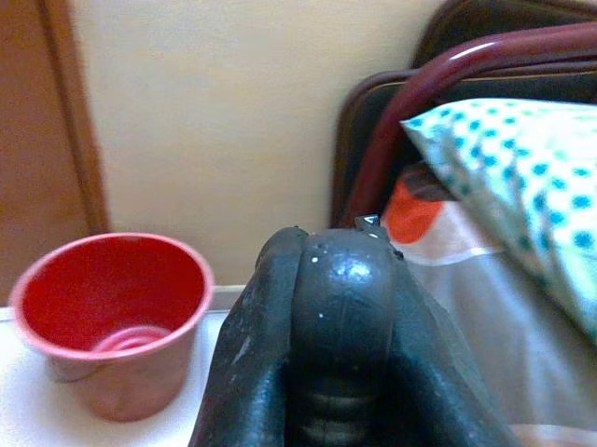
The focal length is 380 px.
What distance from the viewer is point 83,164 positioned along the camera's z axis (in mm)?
649

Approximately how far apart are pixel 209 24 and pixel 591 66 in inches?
22.26

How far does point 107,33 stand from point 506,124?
0.544 metres

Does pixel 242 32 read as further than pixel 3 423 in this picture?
No

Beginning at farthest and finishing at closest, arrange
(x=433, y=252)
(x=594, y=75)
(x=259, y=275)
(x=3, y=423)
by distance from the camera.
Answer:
(x=3, y=423)
(x=594, y=75)
(x=433, y=252)
(x=259, y=275)

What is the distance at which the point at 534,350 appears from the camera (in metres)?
0.348

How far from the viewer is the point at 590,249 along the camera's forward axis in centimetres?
32.4

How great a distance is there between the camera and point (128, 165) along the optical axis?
66.2cm

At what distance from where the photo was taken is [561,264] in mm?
335

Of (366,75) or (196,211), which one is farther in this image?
(196,211)

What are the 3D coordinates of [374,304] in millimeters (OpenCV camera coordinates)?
(12, 13, 58)

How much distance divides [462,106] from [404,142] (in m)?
0.097

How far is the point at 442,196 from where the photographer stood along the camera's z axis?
19.57 inches

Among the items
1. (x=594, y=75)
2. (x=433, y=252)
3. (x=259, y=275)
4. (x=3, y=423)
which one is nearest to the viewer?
(x=259, y=275)

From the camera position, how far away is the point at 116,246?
0.700m

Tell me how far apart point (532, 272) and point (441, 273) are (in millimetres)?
105

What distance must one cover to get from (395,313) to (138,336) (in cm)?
85.7

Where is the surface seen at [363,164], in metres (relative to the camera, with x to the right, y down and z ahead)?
(0.105, -0.090, 0.619)

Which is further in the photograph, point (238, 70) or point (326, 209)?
point (326, 209)

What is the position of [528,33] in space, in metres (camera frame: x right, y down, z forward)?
(0.319, -0.258, 0.521)

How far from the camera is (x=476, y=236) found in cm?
44.2

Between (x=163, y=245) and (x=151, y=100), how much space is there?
26.5cm

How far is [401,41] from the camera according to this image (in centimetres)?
59.4
